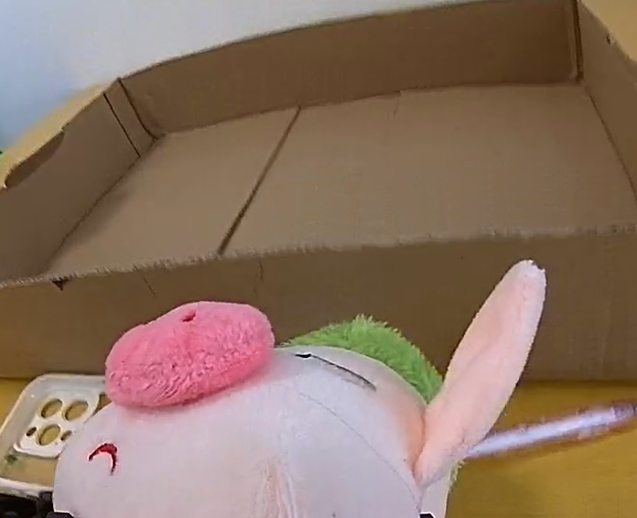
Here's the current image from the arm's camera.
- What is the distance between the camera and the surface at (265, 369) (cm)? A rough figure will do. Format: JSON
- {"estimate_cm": 11}
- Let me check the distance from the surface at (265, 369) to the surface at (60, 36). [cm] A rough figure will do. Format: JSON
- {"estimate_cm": 116}
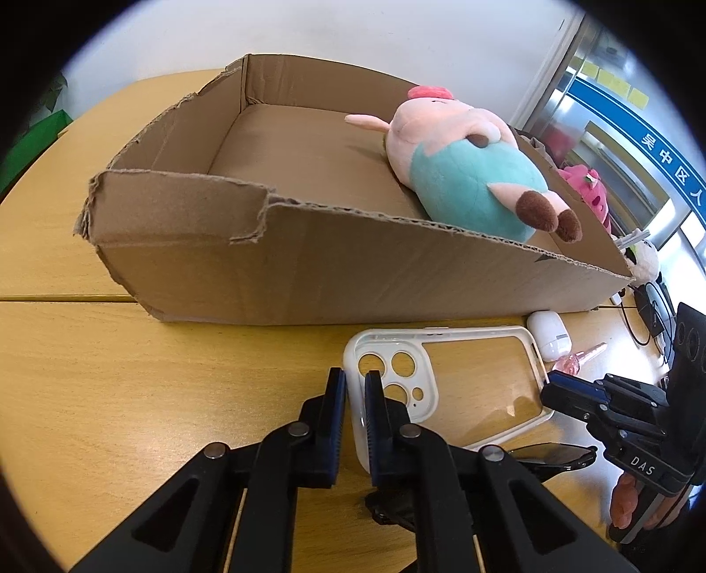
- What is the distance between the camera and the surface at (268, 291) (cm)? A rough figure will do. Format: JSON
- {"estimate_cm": 10}
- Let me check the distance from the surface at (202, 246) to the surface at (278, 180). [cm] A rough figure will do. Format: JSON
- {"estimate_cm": 15}
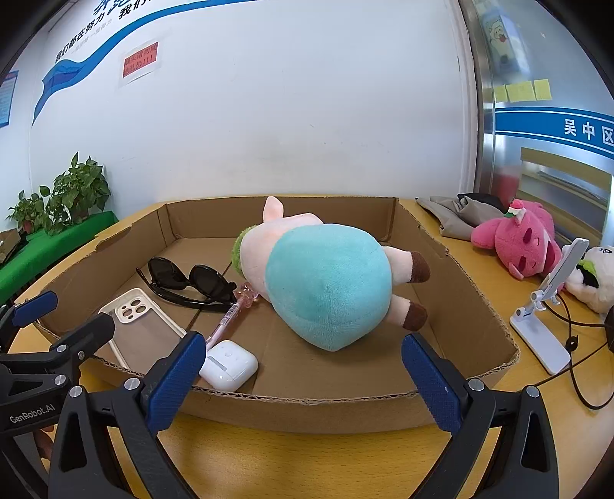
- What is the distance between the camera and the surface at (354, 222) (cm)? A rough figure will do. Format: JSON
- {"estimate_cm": 40}
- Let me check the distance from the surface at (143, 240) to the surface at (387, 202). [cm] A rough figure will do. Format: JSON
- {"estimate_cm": 43}
